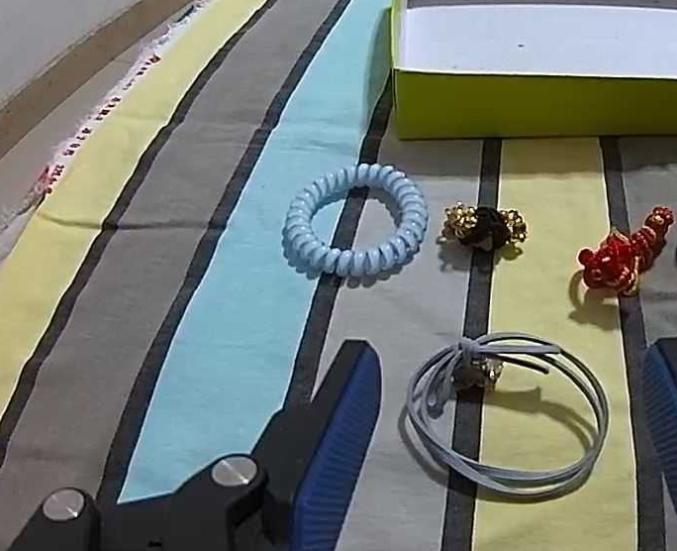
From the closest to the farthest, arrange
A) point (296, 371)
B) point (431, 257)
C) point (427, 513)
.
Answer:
1. point (427, 513)
2. point (296, 371)
3. point (431, 257)

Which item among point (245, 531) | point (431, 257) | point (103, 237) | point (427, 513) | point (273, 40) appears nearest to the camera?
point (245, 531)

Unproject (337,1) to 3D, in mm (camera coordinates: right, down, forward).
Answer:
(-7, -169, 357)

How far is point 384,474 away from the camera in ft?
0.539

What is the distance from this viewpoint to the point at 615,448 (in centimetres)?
15.5

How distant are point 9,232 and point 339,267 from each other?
154 millimetres

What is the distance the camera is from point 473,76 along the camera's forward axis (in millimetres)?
227

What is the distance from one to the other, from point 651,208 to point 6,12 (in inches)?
51.89

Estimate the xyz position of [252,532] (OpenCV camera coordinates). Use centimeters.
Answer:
(-1.3, 3.5, 7.9)

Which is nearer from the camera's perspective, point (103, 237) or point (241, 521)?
point (241, 521)

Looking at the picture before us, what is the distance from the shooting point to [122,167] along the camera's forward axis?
26.8 centimetres

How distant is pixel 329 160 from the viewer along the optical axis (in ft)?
0.837

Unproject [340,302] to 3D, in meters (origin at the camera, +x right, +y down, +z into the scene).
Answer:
(0.001, 0.009, 0.206)

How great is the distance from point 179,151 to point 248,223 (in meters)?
0.064

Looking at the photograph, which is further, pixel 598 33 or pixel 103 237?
pixel 598 33

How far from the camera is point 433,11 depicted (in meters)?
0.333

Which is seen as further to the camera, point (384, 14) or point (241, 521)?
point (384, 14)

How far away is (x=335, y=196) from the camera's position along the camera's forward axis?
0.793 feet

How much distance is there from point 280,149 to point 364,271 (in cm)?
8.3

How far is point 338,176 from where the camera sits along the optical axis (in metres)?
0.240

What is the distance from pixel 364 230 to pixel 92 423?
121 millimetres

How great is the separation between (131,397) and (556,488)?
13.3 centimetres

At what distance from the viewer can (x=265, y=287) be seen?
0.215 metres
